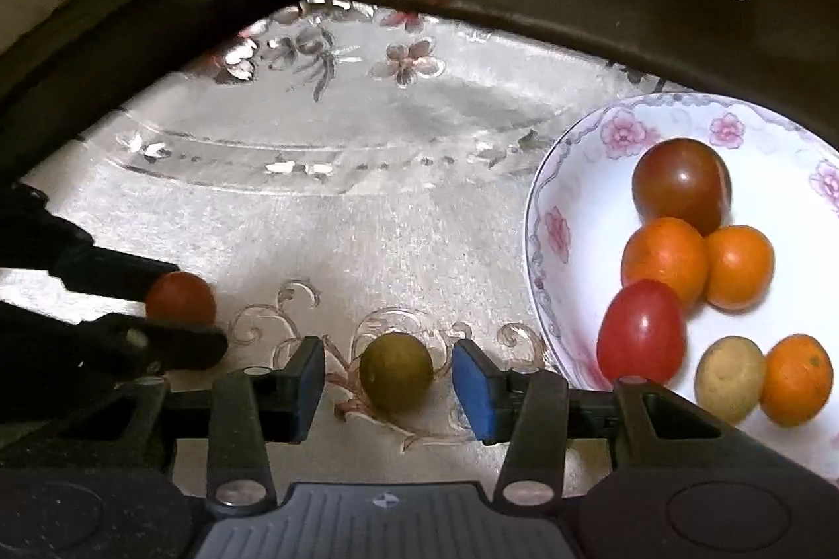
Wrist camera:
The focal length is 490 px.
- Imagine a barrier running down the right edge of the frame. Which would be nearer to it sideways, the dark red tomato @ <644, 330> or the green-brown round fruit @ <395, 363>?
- The dark red tomato
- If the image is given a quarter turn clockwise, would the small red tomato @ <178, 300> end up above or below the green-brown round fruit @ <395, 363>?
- Above
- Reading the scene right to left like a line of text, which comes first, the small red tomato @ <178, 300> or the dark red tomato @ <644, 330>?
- The dark red tomato
